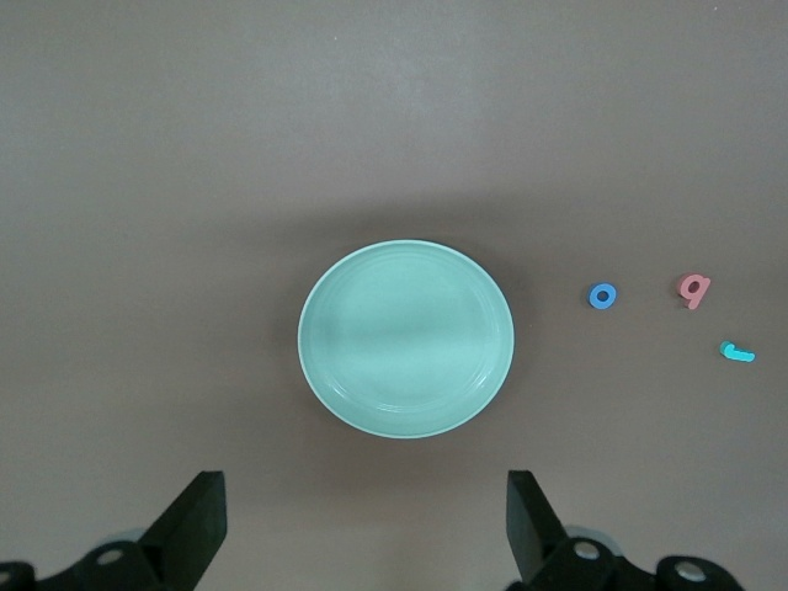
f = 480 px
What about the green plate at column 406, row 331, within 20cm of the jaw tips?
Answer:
No
